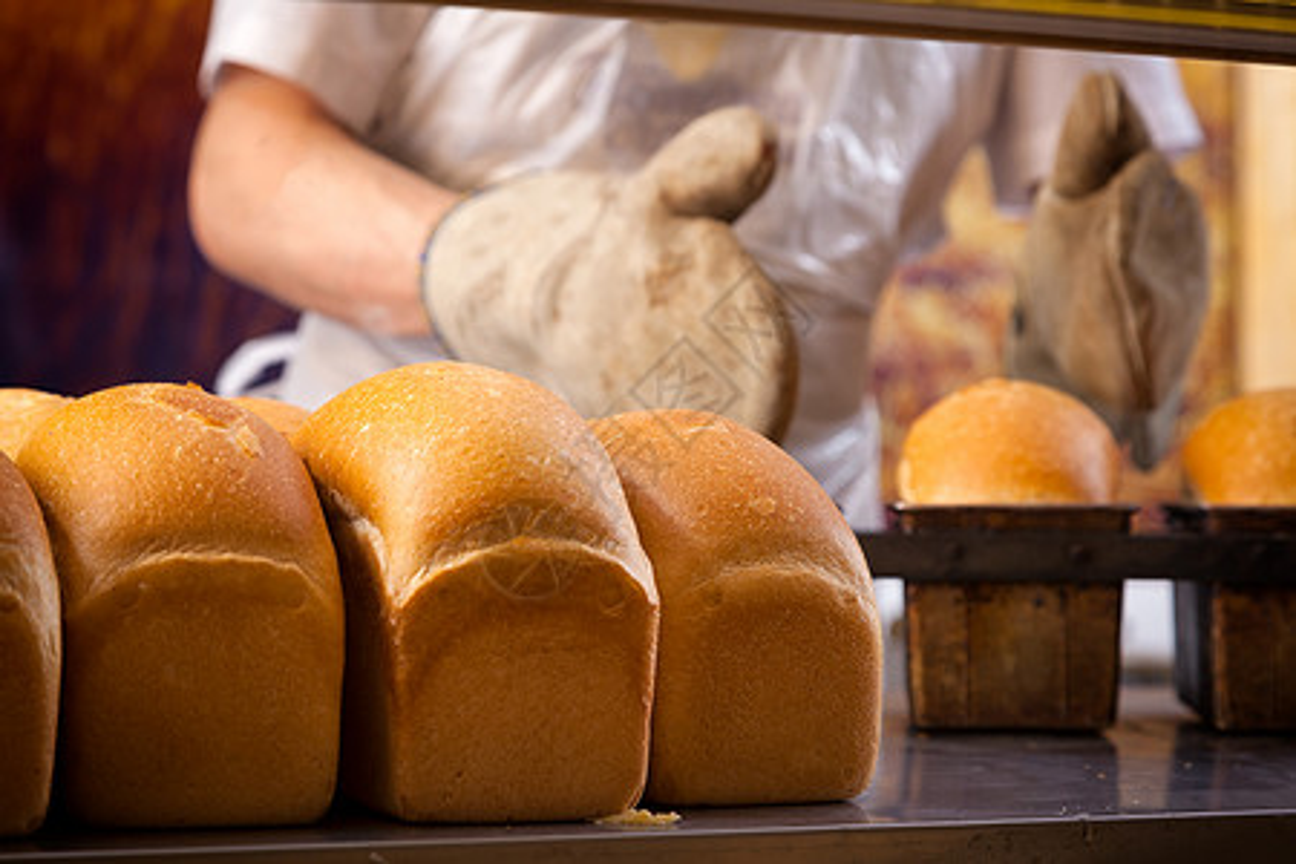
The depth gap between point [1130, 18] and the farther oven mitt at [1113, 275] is 45.4 centimeters.
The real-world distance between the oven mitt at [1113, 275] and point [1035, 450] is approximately 31.3 centimeters.
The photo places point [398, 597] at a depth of 65.5 centimeters.
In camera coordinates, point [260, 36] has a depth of 115.7 centimeters.
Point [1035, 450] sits 88.1 centimeters from the camera.
